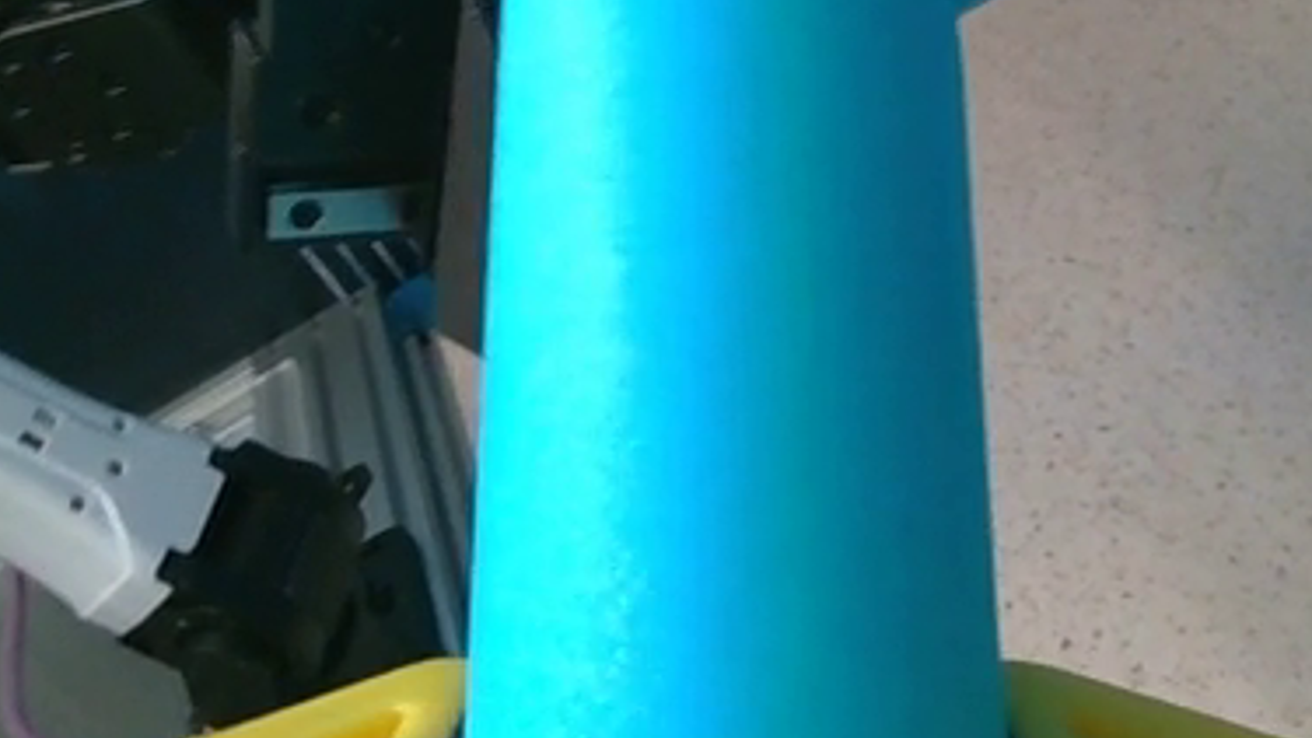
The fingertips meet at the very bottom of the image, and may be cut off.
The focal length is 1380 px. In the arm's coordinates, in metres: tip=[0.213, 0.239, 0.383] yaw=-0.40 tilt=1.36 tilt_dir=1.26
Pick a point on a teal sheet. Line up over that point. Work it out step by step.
Teal sheet: at (704, 239)
Spot straight below the gripper: (728, 725)
Offset right in the picture ≈ 0.014 m
Offset up in the picture ≈ 0.005 m
Picture right, in the arm's axes = (cos(yaw), sin(yaw)) = (cos(-0.40), sin(-0.40)) = (0.921, -0.389)
Picture up, in the arm's axes = (-sin(yaw), cos(yaw)) = (0.389, 0.921)
Move = offset right * picture right + offset up * picture up = 0.014 * (0.921, -0.389) + 0.005 * (0.389, 0.921) = (0.015, -0.001) m
Goal = tip + move = (0.213, 0.239) + (0.015, -0.001) = (0.228, 0.238) m
Length of the move = sqrt(0.015^2 + (-0.001)^2) = 0.015 m
Lined up before the move (within 0.02 m)? 0.015 < 0.02, so yes
